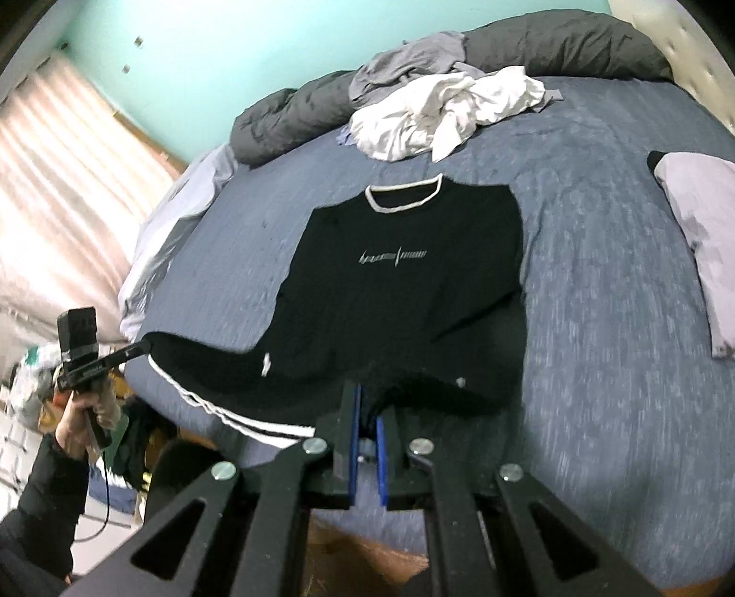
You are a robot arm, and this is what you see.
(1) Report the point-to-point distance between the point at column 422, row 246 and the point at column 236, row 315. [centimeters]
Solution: About 44.0 cm
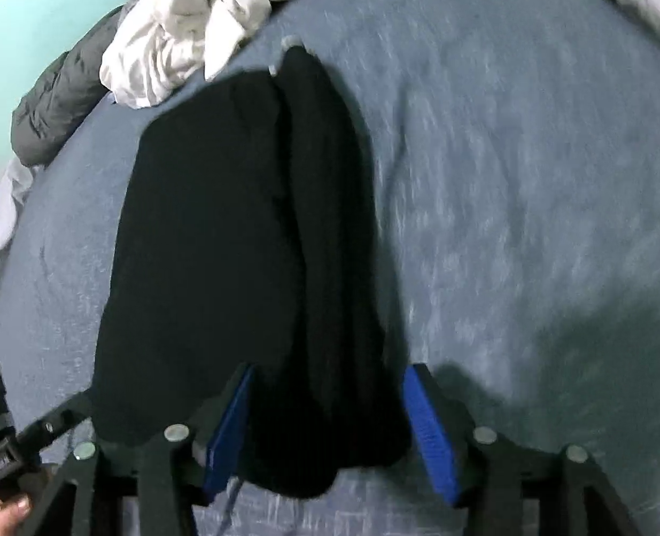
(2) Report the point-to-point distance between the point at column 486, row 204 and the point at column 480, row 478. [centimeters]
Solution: About 12.6 cm
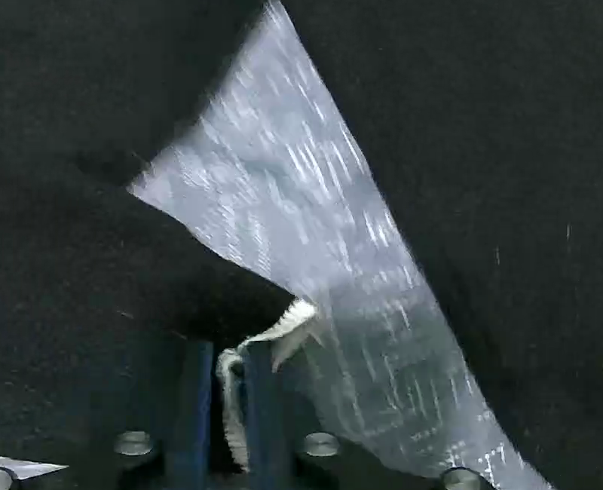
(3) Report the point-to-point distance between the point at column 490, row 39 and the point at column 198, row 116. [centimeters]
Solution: About 12.7 cm
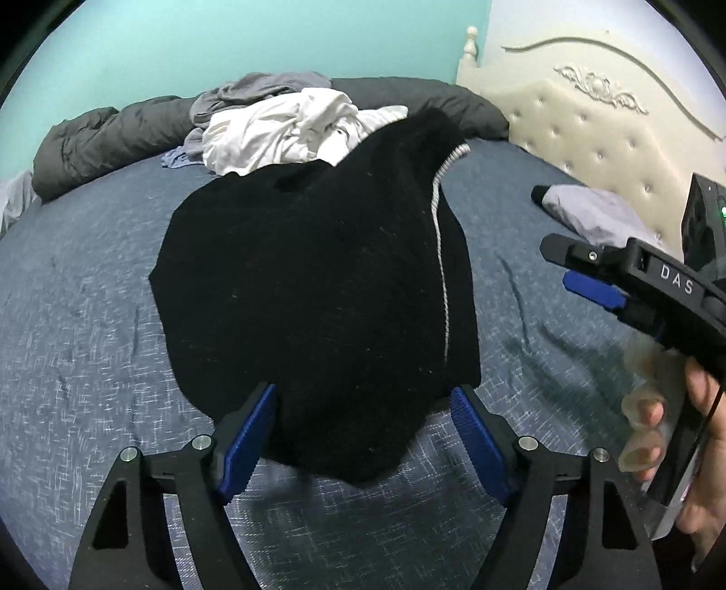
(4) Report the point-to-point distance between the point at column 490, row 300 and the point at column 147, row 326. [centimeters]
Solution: About 34.3 cm
